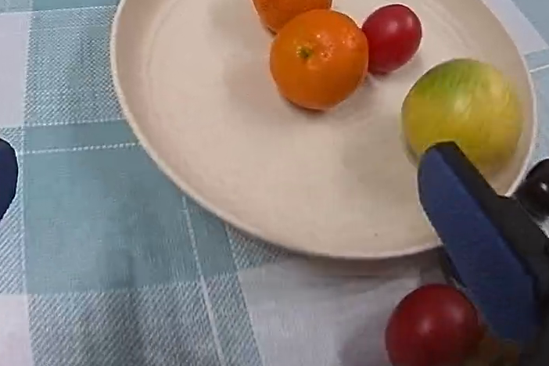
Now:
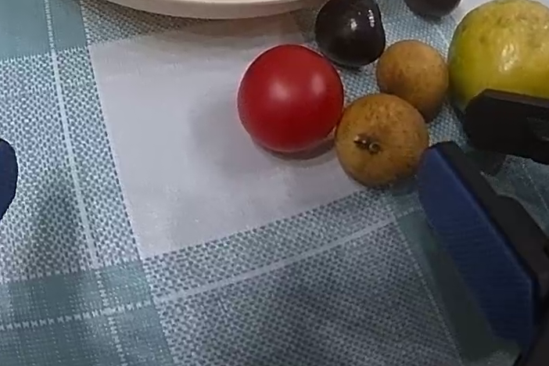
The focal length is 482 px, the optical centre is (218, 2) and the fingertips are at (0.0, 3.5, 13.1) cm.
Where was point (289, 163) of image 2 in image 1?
out of view
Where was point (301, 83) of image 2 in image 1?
[441, 317]
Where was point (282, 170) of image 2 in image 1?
out of view
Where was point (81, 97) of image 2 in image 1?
[235, 329]
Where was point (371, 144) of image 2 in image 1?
[501, 364]
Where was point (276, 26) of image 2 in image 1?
[414, 263]
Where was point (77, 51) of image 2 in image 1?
[226, 277]
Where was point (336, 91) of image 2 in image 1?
[473, 320]
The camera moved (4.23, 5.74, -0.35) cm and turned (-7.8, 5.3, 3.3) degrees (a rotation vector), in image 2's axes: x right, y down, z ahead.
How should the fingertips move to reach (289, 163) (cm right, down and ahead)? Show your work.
In image 1: out of view, so can't triangulate
Depth ~ 14.4 cm
Right of the camera ~ 2.3 cm
Down from the camera ~ 5.1 cm
From the fingertips = (right, down, depth) - fingertips = (2.3, 5.1, 14.4) - (0.0, 3.5, 13.1) = (2.3, 1.6, 1.3) cm
Between the fingers? no
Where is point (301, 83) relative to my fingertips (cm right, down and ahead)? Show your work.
In image 1: (441, 317)
Lens distortion: too large to triangulate
Depth ~ 13.5 cm
Right of the camera = (x - centre x) * depth / focal length = (301 - 218) * 13.5 / 482 = 2.3 cm
Down from the camera = (y - centre y) * depth / focal length = (83 - 2) * 13.5 / 482 = 2.3 cm
From the fingertips = (right, down, depth) - fingertips = (2.3, 2.3, 13.5) - (0.0, 3.5, 13.1) = (2.3, -1.2, 0.4) cm
Between the fingers? maybe
